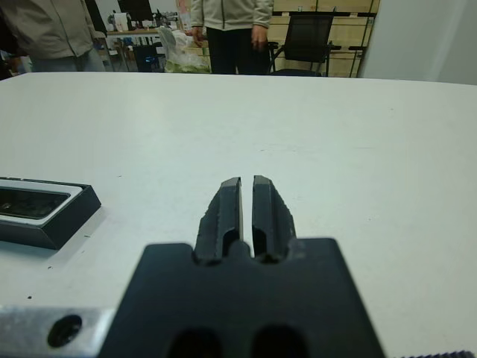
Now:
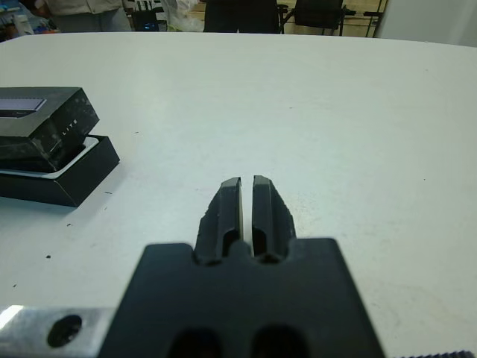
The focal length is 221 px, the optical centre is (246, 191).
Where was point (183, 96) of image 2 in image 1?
[168, 138]
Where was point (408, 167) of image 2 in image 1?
[358, 208]
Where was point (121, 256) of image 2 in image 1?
[91, 298]
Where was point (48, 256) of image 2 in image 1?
[30, 297]
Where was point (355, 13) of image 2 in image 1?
[340, 47]
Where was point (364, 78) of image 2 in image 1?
[333, 119]
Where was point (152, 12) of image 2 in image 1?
[152, 46]
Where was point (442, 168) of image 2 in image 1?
[390, 208]
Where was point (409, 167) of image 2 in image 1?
[360, 208]
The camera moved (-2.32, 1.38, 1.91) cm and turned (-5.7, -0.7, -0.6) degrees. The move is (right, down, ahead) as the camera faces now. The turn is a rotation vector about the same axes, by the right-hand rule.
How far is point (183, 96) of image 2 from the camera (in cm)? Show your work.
Match in image 1: (168, 138)
Lens distortion: small
Without the rotation = (168, 138) rotated by (5.7, 0.7, 0.6) degrees = (169, 114)
Parallax in y = 114 − 96 = 18 px
Pixels from centre = 114 − 191 = -77 px
Depth = (focal length × move down − pixels from centre × move ahead) / parallax = (221 × 1.38 − (-77) × 1.91) / 18 = (304.98 − (-147.07)) / 18 = 452.05 / 18 = 25.1 cm
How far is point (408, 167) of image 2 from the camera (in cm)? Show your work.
Match in image 1: (358, 208)
Lens distortion: small
Without the rotation = (358, 208) rotated by (5.7, 0.7, 0.6) degrees = (361, 187)
Parallax in x = 361 − 408 = -47 px
Pixels from centre = 361 − 246 = 115 px
Depth = (focal length × move right − pixels from centre × move ahead) / parallax = (221 × (-2.32) − 115 × 1.91) / (-47) = (-512.72 − 219.65) / (-47) = -732.37 / (-47) = 15.6 cm
